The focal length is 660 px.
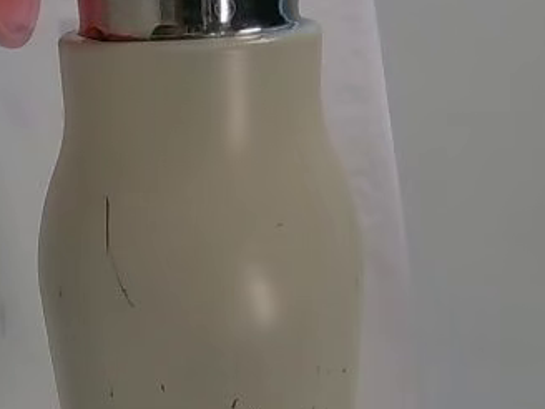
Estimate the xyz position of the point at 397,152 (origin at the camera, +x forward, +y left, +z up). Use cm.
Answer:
(76.0, -13.7, 5.6)

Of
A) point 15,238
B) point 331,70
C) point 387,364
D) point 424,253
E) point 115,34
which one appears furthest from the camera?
point 424,253

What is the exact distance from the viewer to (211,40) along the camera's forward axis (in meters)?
0.10

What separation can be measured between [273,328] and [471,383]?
0.73 meters

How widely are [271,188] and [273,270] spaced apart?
0.046 feet

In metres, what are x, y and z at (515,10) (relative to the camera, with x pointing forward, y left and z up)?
(0.775, -0.262, 0.209)

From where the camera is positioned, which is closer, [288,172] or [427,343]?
[288,172]

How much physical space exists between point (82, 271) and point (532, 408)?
2.597ft

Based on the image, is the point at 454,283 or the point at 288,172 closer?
the point at 288,172

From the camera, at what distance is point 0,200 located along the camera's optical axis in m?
0.38

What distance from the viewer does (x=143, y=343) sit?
116 mm

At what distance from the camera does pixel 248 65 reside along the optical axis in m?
0.11

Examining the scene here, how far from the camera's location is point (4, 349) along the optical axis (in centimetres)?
35.6

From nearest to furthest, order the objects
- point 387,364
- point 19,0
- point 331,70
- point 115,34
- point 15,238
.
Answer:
1. point 115,34
2. point 19,0
3. point 15,238
4. point 387,364
5. point 331,70

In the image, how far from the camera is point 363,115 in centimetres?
65.6

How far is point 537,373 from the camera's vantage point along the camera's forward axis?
0.79 metres

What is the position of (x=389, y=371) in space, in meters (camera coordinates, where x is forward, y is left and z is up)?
(0.588, -0.103, -0.149)

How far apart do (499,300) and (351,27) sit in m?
0.35

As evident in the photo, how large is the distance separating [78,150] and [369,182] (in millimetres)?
539

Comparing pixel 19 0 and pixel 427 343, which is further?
pixel 427 343

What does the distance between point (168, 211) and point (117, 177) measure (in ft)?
0.04

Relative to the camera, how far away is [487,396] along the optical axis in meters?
0.79

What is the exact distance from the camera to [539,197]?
78.2cm
